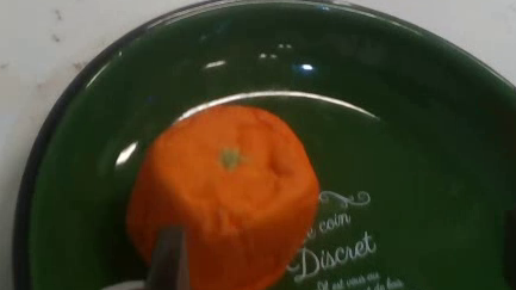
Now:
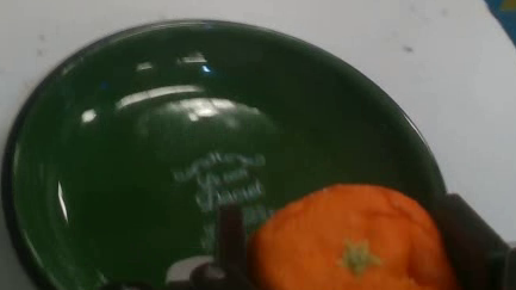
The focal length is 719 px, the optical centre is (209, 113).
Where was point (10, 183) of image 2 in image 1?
[30, 264]
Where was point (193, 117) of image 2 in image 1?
hidden
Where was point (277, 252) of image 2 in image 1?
moved
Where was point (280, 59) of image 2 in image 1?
[387, 52]
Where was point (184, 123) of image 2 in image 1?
hidden
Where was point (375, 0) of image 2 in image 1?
out of view
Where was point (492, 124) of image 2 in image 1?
out of view
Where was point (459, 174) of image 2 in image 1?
out of view
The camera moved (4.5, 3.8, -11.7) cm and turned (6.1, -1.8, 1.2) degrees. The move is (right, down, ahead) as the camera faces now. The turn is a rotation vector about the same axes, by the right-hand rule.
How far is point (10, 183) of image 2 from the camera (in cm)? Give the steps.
Same point in image 1: (30, 264)
Lens distortion: small
Corrected for the turn = (30, 264) rotated by (-6.1, 1.8, -1.2) degrees = (53, 348)
Parallax in y = 348 - 183 = 165 px
Pixels from centre = 348 - 113 = 235 px
Depth = (focal length · move down - pixels from centre · move ahead) / parallax = (719 · 3.8 - 235 · (-11.7)) / 165 = (2732.2 - (-2749.5)) / 165 = 5481.7 / 165 = 33.2 cm
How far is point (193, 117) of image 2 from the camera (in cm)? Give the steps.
Same point in image 1: hidden, so can't triangulate
Depth ≈ 41.5 cm
